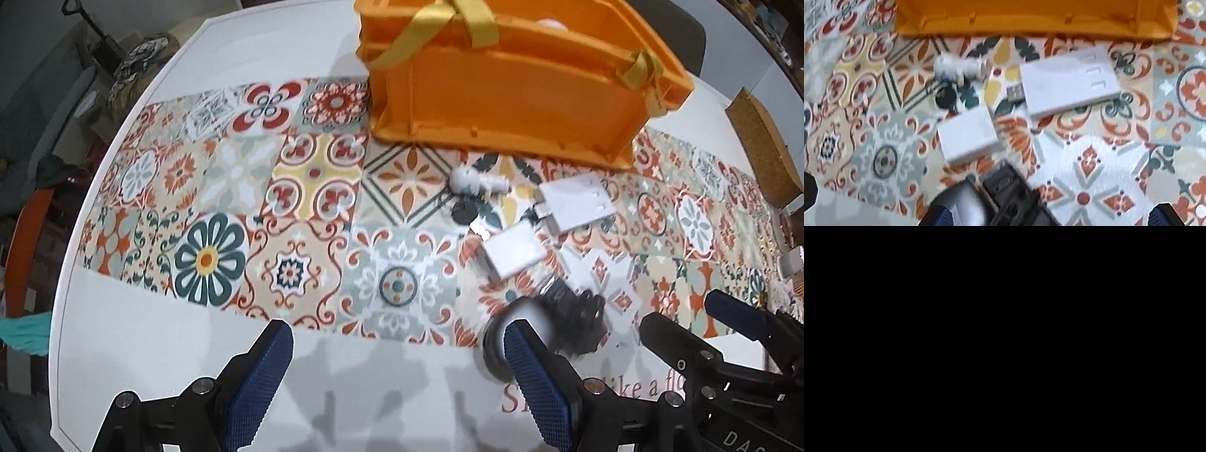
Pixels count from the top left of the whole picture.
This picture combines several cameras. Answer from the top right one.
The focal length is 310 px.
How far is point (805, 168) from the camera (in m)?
0.272
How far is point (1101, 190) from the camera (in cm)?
22.6
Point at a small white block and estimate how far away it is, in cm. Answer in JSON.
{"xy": [968, 137], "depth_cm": 23.2}
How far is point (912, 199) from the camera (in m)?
0.243
